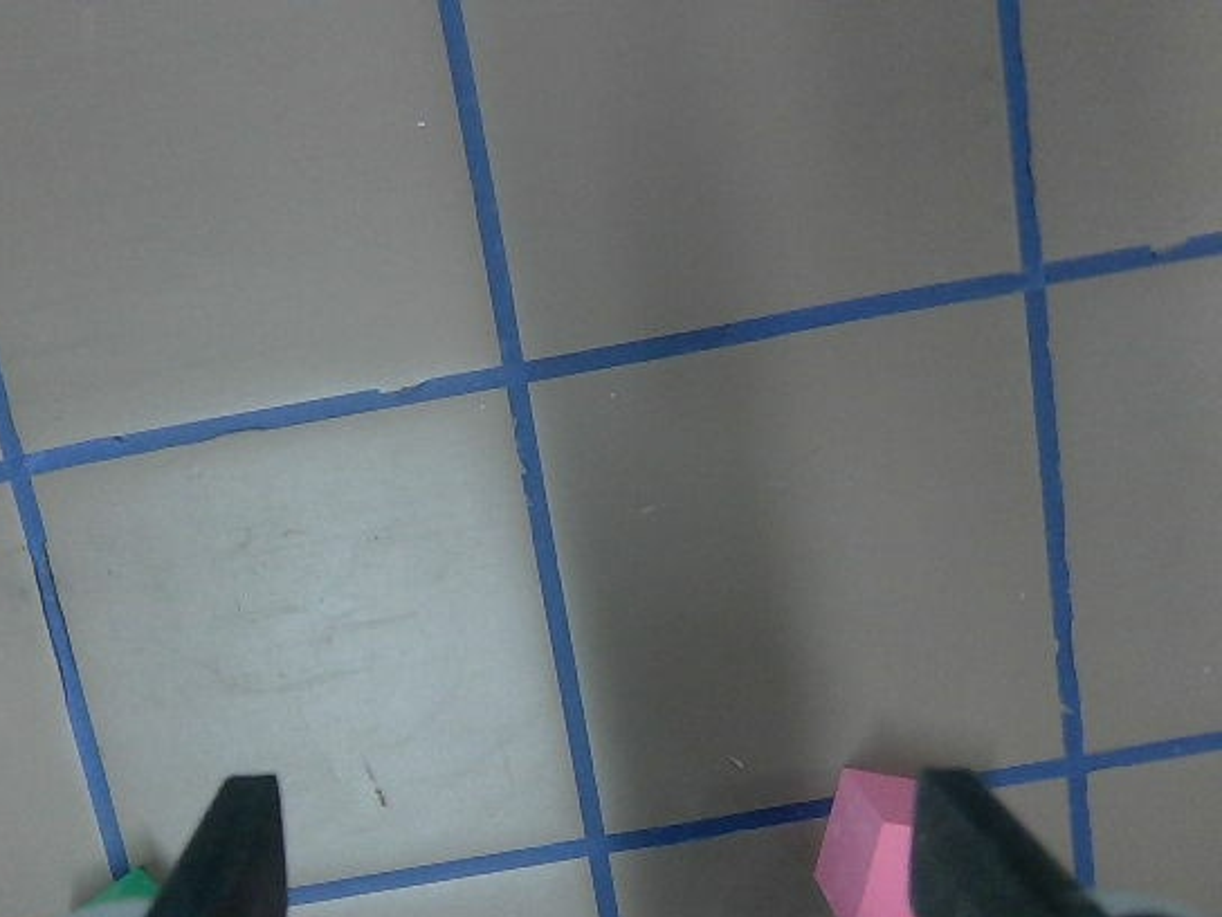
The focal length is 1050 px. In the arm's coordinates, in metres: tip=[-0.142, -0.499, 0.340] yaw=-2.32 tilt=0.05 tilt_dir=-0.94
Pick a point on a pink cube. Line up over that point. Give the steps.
Pink cube: at (865, 859)
Spot straight below the gripper: (556, 507)
Gap right in the picture ≈ 0.132 m
Gap up in the picture ≈ -0.153 m
Picture right, in the arm's axes = (cos(yaw), sin(yaw)) = (cos(-2.32), sin(-2.32)) = (-0.681, -0.732)
Picture up, in the arm's axes = (-sin(yaw), cos(yaw)) = (0.732, -0.681)
Move = gap right × picture right + gap up × picture up = 0.132 × (-0.681, -0.732) + (-0.153) × (0.732, -0.681) = (-0.202, 0.008) m
New position = tip + move = (-0.142, -0.499) + (-0.202, 0.008) = (-0.344, -0.491) m
Distance to move = √((-0.202)² + 0.008²) = 0.202 m
Lined up to begin with (within 0.02 m)? 0.202 ≥ 0.02, so no
